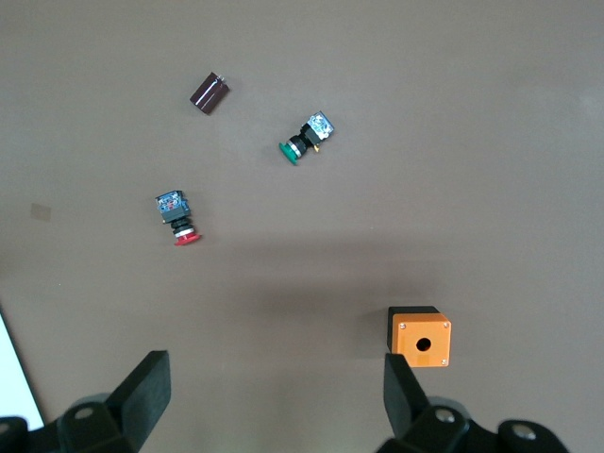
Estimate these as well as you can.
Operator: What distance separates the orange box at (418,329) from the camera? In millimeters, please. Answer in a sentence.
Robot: That's 529 millimeters.
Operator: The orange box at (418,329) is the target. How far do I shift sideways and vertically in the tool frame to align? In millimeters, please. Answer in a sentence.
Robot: Move the gripper 180 millimeters right and 130 millimeters down.
